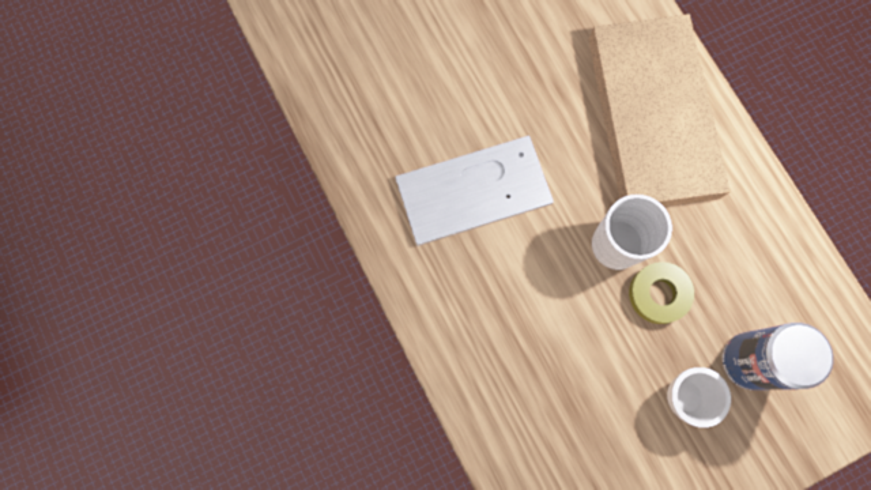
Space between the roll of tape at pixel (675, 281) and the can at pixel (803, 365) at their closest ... 58 mm
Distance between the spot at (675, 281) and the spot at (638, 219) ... 83 mm
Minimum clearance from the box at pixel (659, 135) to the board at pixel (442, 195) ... 82 mm
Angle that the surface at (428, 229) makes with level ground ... 0°
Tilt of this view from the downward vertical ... 12°
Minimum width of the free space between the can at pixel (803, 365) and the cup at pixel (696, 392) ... 23 mm
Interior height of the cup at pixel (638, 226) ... 90 mm
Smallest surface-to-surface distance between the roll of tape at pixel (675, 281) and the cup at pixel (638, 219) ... 9 mm
